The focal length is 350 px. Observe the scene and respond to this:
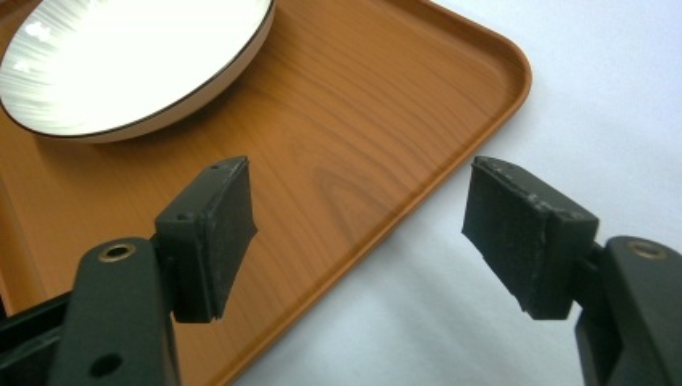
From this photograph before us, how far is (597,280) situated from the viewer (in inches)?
2.73

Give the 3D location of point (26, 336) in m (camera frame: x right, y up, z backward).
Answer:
(-0.057, -0.026, -0.063)

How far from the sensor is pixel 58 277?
0.586ft

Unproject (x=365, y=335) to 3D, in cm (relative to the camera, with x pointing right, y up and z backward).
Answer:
(1.0, -5.8, -14.2)

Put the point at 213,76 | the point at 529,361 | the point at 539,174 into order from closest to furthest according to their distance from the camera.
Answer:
the point at 529,361 → the point at 539,174 → the point at 213,76

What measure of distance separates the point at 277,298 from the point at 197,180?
0.267 ft

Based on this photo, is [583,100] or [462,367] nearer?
[462,367]

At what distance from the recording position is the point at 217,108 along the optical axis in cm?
21.0

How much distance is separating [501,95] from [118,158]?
21.8 cm

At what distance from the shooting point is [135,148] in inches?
8.20

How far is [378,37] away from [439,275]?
0.15 m

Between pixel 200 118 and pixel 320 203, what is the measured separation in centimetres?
9.8

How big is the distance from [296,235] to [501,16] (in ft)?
0.58

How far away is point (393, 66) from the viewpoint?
0.20 metres

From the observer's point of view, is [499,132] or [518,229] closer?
[518,229]

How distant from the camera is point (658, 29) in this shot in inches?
7.20

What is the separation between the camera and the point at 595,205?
0.486ft

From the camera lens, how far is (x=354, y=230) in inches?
6.29

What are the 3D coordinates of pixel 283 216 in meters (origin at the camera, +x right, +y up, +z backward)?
(-0.027, -0.011, -0.170)

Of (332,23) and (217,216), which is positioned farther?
(332,23)

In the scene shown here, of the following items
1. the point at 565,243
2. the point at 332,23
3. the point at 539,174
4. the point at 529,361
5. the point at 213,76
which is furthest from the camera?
the point at 332,23

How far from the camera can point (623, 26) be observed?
0.19 m

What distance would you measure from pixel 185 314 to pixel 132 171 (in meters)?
0.15
